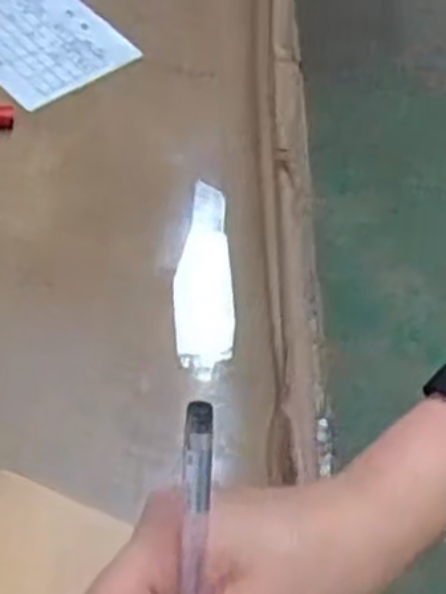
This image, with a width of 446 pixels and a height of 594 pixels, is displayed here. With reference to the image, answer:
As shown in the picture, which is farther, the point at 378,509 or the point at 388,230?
the point at 388,230

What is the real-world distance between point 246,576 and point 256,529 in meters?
0.02

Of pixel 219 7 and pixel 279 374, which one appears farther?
pixel 219 7

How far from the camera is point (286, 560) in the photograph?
1.070 ft

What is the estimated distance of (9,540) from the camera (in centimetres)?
39.8

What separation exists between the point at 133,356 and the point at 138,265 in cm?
5.7

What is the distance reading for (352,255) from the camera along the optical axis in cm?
170.3

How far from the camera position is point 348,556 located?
333 mm

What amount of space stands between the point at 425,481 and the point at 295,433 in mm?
94

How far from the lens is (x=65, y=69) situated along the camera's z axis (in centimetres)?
58.1

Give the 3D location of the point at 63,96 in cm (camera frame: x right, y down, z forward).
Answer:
(-9.6, -12.0, 56.6)

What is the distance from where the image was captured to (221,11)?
24.48 inches

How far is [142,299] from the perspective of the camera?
0.47m

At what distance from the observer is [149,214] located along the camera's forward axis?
1.672 ft

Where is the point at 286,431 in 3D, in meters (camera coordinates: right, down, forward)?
(0.029, 0.061, 0.431)

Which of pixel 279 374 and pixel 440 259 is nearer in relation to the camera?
pixel 279 374

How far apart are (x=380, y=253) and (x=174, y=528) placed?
144.2 centimetres

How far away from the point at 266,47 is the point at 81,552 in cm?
34.3

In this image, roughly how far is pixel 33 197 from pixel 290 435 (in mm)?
195

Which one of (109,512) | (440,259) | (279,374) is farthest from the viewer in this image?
(440,259)

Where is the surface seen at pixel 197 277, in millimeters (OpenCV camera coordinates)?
(-13, -10, 473)

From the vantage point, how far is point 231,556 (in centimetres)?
32.3

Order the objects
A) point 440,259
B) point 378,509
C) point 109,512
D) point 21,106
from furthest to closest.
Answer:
1. point 440,259
2. point 21,106
3. point 109,512
4. point 378,509
